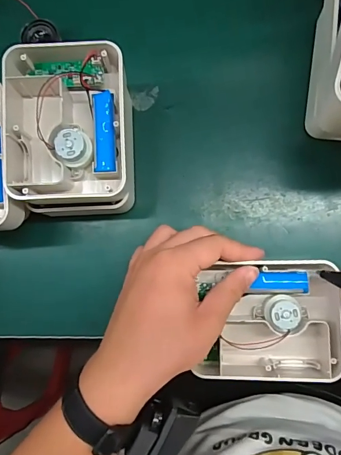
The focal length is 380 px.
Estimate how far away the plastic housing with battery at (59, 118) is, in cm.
32.4
